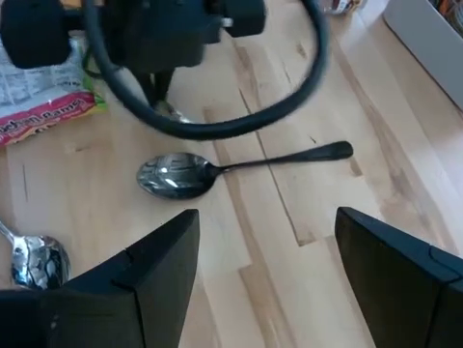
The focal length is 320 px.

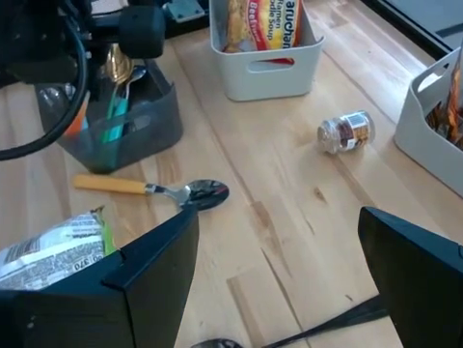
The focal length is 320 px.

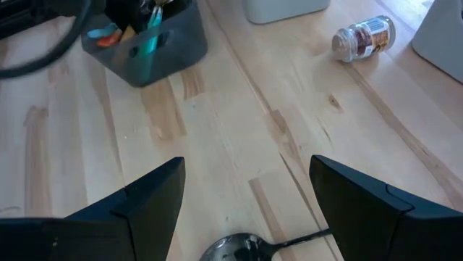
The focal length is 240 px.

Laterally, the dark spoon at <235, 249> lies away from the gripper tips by 0.6 centimeters left.
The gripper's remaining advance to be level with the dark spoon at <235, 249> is 6.0 centimeters.
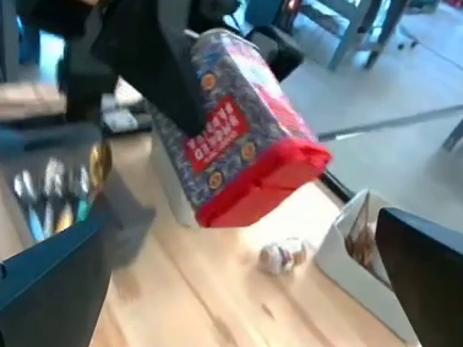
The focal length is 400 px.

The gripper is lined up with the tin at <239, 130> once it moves 0.1 centimeters left and 0.8 centimeters up.
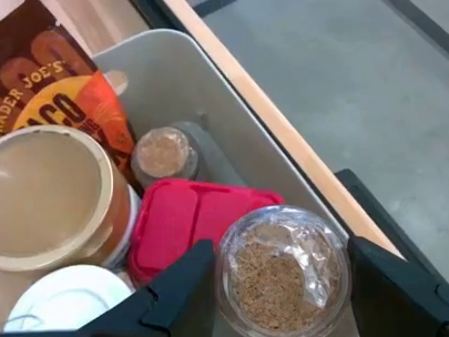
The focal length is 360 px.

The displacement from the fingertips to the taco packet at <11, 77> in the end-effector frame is 12.0 centimeters left, 5.0 centimeters up and 7.5 centimeters forward.
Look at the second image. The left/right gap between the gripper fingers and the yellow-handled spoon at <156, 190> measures 12.2 centimeters left.
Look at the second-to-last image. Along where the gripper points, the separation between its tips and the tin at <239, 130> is 7.4 centimeters.
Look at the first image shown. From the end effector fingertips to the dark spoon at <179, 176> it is 16.7 centimeters.
